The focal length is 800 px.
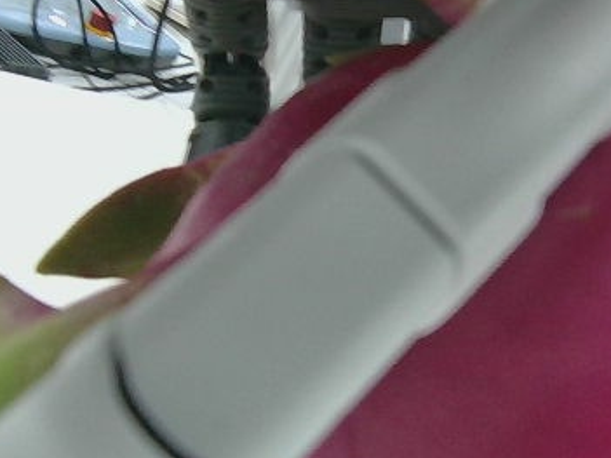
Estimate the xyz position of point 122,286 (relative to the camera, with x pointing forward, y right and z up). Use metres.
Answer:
(0.080, -0.018, -0.006)

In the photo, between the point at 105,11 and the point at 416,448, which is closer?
the point at 416,448

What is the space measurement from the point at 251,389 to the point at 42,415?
0.053 ft

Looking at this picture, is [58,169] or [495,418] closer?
[495,418]

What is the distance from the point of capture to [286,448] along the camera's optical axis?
0.206 feet

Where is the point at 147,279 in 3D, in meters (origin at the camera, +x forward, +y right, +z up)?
(0.077, -0.015, -0.005)

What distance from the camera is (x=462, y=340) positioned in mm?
75

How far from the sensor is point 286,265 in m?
0.062

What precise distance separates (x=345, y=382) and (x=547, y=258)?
0.025m

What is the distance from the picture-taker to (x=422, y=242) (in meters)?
0.062

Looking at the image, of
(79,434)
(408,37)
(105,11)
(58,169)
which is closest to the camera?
(79,434)

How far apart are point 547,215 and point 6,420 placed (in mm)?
51

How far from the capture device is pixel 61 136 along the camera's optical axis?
0.501 m

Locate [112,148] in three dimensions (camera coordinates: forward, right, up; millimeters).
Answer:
(521, -123, 51)

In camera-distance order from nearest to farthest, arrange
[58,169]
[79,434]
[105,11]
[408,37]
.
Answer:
[79,434]
[408,37]
[58,169]
[105,11]

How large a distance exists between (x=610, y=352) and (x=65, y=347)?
51 mm

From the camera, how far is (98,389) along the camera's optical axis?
61 mm

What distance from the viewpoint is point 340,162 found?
64 mm

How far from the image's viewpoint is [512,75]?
0.211 ft

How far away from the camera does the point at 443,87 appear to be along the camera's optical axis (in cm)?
6.5

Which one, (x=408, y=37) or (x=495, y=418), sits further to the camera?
(x=408, y=37)

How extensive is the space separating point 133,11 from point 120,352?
1.020 meters

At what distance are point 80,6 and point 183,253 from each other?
2.831ft
